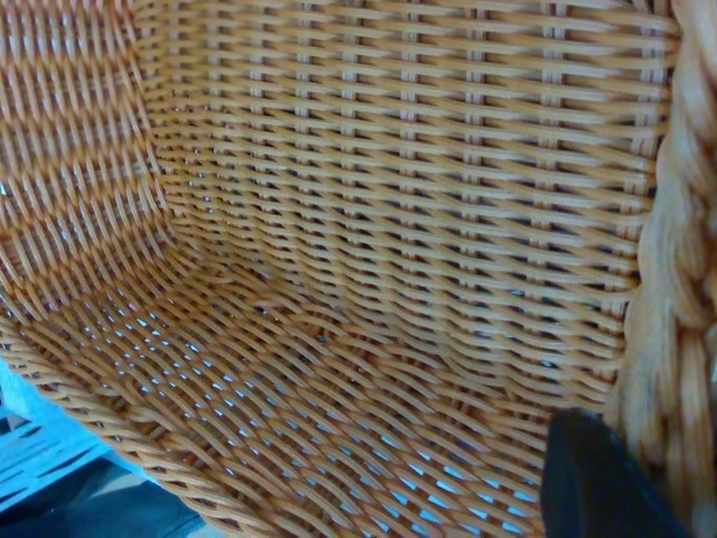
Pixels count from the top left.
What depth would a depth sensor at the camera report for pixel <533, 269>? No need to be exact. About 0.24 meters from the camera.
What distance is pixel <453, 179> from the camera at? No need to be exact. Around 0.25 meters.
Please report the distance between the lens and pixel <415, 126>. No need to be exact. Its depth is about 0.26 meters.
